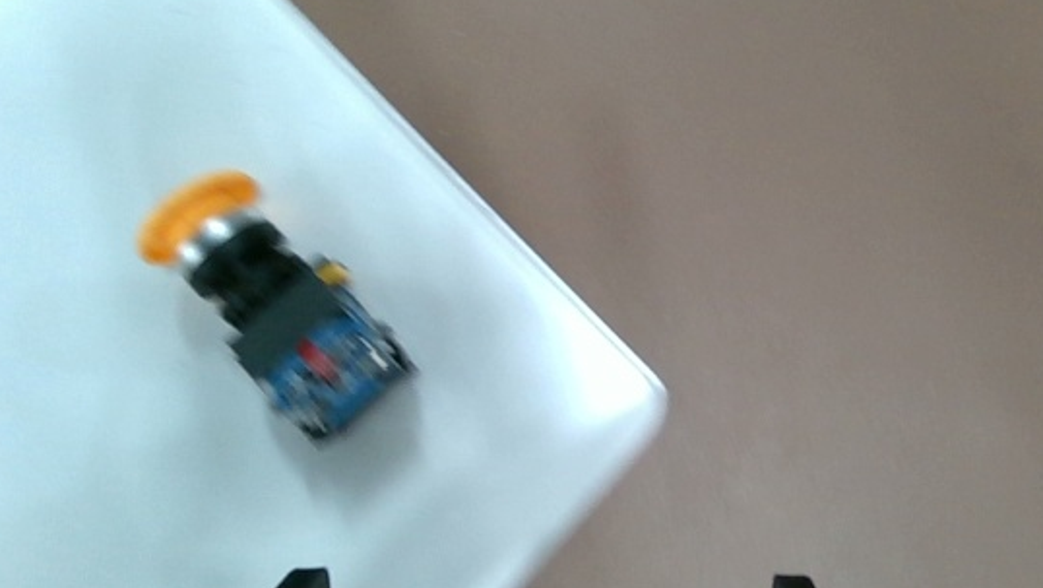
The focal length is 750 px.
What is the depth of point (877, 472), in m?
0.445
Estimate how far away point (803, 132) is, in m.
0.458
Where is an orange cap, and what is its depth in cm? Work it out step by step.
Location: (221, 191)
Edge pixels: (140, 250), (245, 174)
Apparent size = sqrt((245 - 140)**2 + (250 - 174)**2) = 130 px
True size ~ 3.9 cm
Depth = focal length * true size / apparent size = 750 * 3.9 / 130 = 22.5 cm
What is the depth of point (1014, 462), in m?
0.447
